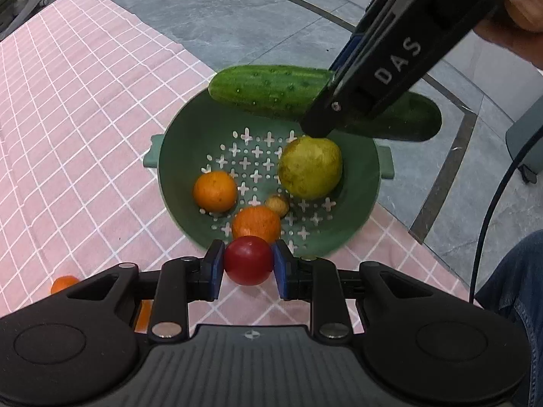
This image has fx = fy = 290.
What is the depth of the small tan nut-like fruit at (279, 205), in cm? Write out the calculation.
Real size ≈ 2.4 cm
Edges: (268, 197), (287, 212)
Apparent size = √((287 - 268)² + (212 - 197)²) = 24 px
Depth = focal length · real size / apparent size = 290 · 2.4 / 24 = 29.0 cm
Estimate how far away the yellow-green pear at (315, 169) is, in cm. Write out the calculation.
Real size ≈ 6.1 cm
Edges: (278, 164), (342, 173)
Apparent size = √((342 - 278)² + (173 - 164)²) = 65 px
Depth = focal length · real size / apparent size = 290 · 6.1 / 65 = 27.2 cm
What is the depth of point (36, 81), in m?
0.389
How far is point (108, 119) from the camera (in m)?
0.344
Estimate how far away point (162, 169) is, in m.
0.230
